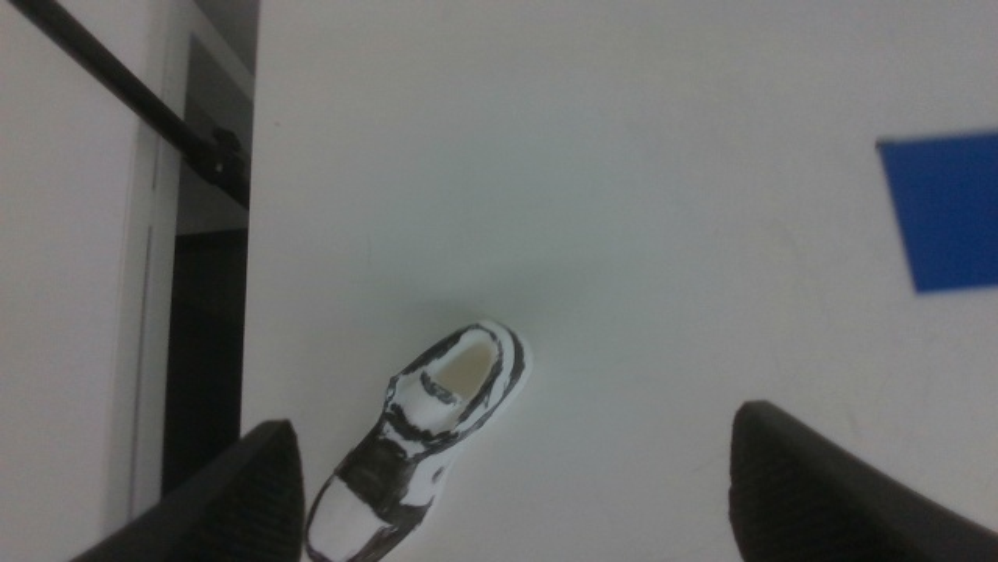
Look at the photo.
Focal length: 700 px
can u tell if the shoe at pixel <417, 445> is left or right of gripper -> Left
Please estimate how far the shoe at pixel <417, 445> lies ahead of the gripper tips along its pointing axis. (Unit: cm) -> 19.1 cm
